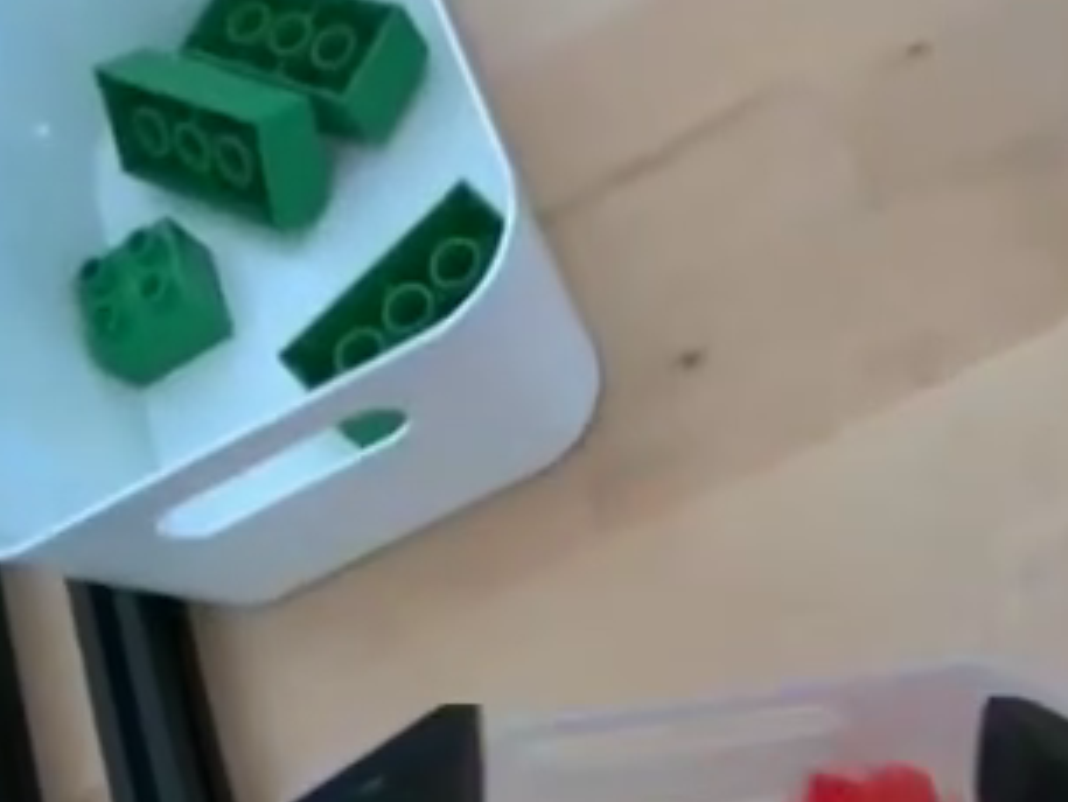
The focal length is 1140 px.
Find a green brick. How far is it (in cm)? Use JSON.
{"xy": [148, 292], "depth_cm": 31.3}
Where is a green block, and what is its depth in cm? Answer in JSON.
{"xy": [218, 141], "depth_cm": 31.7}
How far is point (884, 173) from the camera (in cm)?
28.8
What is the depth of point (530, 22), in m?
0.328
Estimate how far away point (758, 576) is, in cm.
26.9
